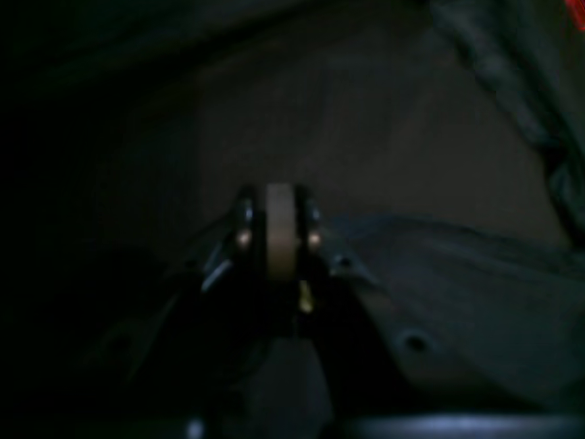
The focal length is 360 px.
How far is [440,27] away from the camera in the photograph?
311 mm

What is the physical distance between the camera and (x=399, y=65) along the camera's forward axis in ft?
0.94

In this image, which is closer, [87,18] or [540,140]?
[87,18]

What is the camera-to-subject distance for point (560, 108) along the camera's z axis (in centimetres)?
35.5

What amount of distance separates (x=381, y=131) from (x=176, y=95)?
0.495ft

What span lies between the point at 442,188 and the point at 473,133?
65 millimetres

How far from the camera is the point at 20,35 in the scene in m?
0.17

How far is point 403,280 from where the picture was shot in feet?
0.92

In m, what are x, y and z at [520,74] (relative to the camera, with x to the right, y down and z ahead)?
(0.209, -0.134, 0.342)

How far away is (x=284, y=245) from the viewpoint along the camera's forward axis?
0.10 m

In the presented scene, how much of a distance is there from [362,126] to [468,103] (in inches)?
4.78

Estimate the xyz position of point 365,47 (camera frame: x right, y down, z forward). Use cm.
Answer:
(5.3, -12.7, 27.0)

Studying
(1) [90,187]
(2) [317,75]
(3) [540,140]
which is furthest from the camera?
(3) [540,140]

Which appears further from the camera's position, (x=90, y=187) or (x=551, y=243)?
(x=551, y=243)

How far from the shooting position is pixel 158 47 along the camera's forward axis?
0.655ft

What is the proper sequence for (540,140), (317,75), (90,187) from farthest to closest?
(540,140), (317,75), (90,187)

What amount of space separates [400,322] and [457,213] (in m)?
0.27

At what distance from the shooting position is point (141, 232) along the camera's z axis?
0.626 feet

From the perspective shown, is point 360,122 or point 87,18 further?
point 360,122

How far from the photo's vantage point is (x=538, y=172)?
0.36m

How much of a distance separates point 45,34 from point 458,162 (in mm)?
304

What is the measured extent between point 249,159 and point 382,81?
0.13m

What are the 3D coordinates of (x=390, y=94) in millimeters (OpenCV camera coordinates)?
(74, -95, 279)
